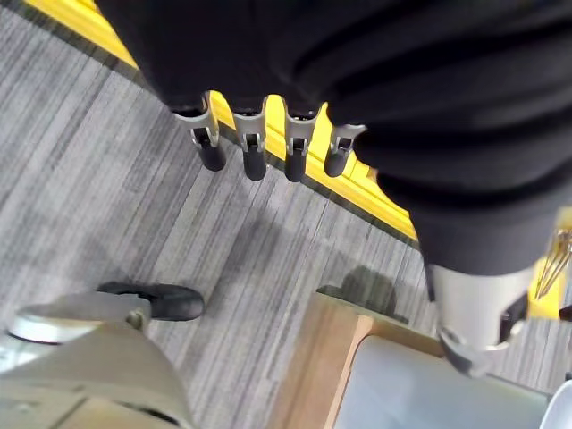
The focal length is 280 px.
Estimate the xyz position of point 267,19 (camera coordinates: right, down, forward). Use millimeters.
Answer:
(-5, -42, 56)

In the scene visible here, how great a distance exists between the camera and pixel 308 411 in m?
0.555

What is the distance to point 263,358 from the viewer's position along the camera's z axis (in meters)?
0.637

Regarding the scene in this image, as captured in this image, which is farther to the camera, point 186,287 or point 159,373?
point 186,287

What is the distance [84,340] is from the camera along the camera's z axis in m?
0.233

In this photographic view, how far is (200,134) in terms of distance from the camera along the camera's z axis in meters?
0.143

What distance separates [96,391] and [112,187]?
1.422ft

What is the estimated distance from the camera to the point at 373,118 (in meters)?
0.061

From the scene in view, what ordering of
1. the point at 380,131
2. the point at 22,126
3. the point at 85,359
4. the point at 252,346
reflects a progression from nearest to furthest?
1. the point at 380,131
2. the point at 85,359
3. the point at 22,126
4. the point at 252,346

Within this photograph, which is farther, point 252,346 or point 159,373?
point 252,346

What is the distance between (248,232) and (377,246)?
35.3 cm

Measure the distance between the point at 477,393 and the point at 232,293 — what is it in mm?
443

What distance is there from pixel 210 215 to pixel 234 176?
0.096 m

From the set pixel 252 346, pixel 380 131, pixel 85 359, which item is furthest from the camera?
pixel 252 346

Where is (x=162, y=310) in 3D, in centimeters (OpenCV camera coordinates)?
(-24.3, 15.0, 52.6)

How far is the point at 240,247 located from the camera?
23.68 inches

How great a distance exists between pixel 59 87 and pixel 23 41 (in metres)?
0.083

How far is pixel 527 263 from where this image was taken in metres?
0.063

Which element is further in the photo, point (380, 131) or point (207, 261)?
point (207, 261)

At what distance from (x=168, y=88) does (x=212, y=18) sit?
35mm

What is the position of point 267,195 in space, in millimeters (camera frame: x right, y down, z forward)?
(-54, -78, 616)

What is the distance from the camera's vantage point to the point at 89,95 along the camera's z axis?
0.480m

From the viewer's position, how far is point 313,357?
1.985 feet
